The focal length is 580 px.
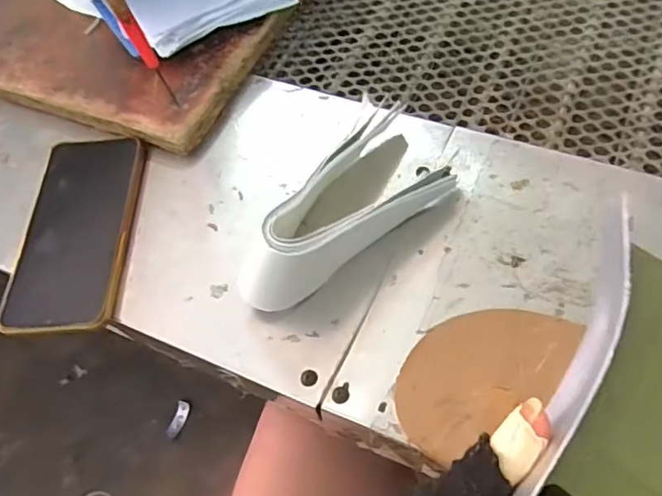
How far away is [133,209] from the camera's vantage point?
44.0 centimetres

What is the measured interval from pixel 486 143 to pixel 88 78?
1.087 feet

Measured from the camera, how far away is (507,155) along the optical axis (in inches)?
16.46

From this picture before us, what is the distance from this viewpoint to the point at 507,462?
18.7 cm

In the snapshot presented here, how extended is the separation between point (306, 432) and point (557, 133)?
316 mm

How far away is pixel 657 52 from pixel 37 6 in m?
0.56

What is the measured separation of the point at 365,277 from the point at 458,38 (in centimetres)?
27.0

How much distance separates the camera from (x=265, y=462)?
475 mm

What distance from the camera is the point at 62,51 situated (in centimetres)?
51.8

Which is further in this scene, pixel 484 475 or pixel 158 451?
pixel 158 451

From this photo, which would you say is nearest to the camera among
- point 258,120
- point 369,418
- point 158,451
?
point 369,418

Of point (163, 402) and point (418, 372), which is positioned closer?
point (418, 372)

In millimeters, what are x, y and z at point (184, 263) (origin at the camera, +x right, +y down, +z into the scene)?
(-102, 11, 414)

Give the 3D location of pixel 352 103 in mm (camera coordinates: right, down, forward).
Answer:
(18, -118, 472)

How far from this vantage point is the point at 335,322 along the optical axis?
37.3 cm

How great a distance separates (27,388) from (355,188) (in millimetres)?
1005

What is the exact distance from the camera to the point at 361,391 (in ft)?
1.14

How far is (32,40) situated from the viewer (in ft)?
1.74

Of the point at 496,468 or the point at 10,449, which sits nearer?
the point at 496,468

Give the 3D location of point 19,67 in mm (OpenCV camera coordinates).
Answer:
(-266, -155, 512)

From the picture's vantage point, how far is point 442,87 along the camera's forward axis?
491 millimetres

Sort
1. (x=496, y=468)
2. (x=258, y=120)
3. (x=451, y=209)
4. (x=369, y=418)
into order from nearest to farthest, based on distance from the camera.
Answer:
(x=496, y=468) → (x=369, y=418) → (x=451, y=209) → (x=258, y=120)

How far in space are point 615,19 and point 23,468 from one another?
118.7 centimetres
